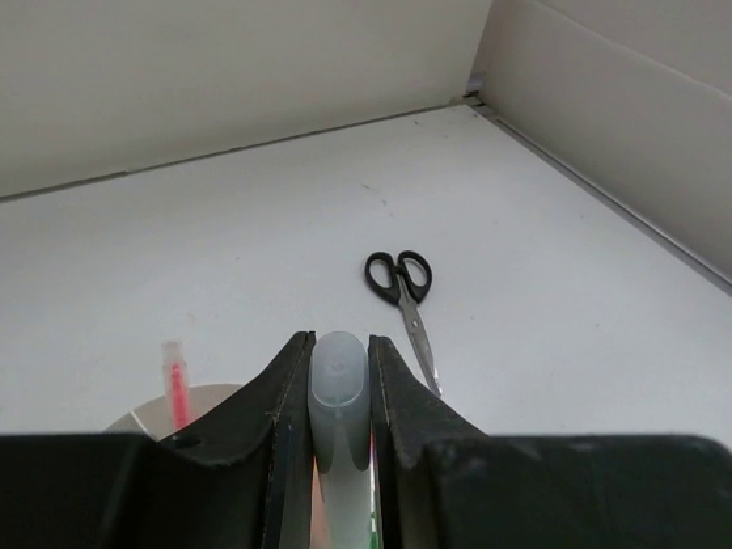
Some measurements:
- pixel (284, 385) / pixel (495, 115) distance (centimeters): 76.0
- farther from camera (pixel (193, 123) vs pixel (449, 287)): pixel (193, 123)
- pixel (719, 190) depth (from camera) (centimeters): 58.7
- pixel (66, 405) camera depth (centimeters): 35.0
- camera-nearest of pixel (495, 115) and pixel (434, 409): pixel (434, 409)
